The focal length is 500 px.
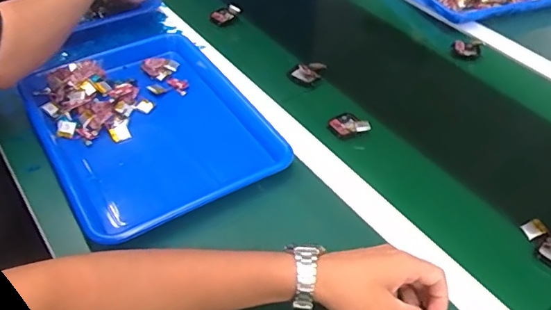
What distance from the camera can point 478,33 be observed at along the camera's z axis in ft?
2.773

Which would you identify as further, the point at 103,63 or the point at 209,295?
the point at 103,63

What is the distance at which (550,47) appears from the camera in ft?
2.894

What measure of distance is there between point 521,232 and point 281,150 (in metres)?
0.283

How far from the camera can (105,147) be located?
0.623 m

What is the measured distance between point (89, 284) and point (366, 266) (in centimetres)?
22.9

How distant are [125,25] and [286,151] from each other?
389 millimetres

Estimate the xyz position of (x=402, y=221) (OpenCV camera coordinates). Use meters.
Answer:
(0.146, 0.076, 0.577)

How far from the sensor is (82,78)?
0.679m

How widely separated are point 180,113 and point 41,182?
0.189m

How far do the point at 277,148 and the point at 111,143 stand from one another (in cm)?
21.1

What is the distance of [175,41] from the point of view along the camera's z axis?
0.756m

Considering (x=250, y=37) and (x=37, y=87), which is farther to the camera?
(x=250, y=37)

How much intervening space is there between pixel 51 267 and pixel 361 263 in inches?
10.30

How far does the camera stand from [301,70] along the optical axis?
0.748 meters

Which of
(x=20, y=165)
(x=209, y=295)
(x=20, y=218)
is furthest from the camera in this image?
(x=20, y=218)

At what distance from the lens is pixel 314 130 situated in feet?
2.203

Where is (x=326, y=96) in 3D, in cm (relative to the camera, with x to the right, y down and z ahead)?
(7.1, -8.2, 70.2)

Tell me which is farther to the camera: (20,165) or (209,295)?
(20,165)

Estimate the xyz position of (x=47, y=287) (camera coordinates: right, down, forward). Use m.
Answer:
(-0.183, 0.106, 0.404)

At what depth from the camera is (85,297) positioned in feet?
1.335

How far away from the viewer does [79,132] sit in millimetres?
628

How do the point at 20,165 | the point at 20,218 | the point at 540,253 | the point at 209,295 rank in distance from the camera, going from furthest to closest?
the point at 20,218 > the point at 20,165 > the point at 540,253 > the point at 209,295
